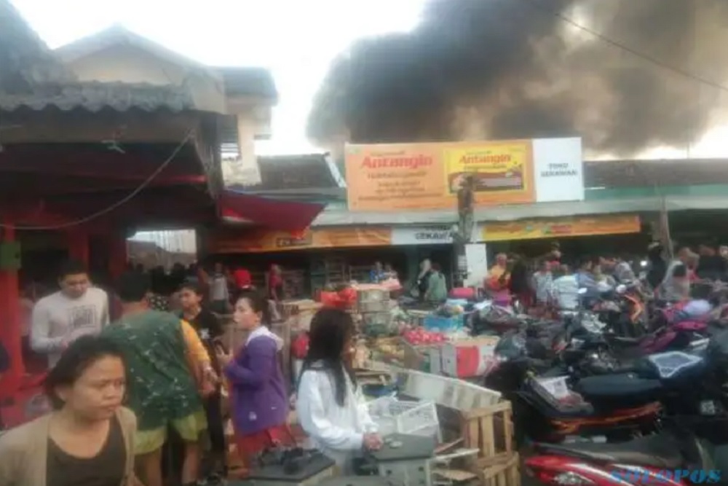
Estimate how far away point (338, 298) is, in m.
5.566
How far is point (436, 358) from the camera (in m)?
7.734
